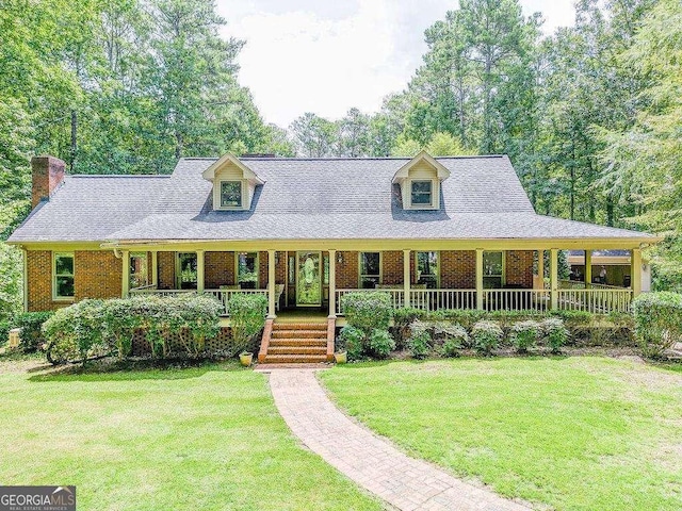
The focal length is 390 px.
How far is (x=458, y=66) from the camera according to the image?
34.2 meters

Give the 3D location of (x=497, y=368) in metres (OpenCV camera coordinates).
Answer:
(3.89, 2.83, 9.84)

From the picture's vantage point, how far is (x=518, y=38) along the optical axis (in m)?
31.5

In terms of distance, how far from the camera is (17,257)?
15031 mm

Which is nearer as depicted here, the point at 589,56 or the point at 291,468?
the point at 291,468

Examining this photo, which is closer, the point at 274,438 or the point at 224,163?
the point at 274,438

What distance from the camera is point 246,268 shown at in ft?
49.9

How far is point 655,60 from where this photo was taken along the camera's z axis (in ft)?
41.0

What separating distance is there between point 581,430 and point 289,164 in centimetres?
1451

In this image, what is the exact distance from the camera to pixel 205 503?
4.43 meters

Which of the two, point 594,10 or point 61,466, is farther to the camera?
point 594,10

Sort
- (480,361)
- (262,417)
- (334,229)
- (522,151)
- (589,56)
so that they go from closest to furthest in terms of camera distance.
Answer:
(262,417)
(480,361)
(334,229)
(589,56)
(522,151)

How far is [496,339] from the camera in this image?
11102mm

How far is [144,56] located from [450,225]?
2738 centimetres

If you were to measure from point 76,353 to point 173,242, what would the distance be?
13.2 feet

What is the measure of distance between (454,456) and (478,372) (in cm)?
447

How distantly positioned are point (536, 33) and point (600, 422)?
114ft

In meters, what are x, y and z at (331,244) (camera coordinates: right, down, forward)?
(-0.28, -0.34, 12.13)

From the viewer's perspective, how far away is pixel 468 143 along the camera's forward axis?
1388 inches

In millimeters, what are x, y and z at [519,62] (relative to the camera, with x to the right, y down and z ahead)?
(14340, -15539, 31703)

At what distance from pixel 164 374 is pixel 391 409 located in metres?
6.13

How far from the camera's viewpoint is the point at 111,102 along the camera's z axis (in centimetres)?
2588

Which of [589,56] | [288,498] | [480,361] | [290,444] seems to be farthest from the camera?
[589,56]
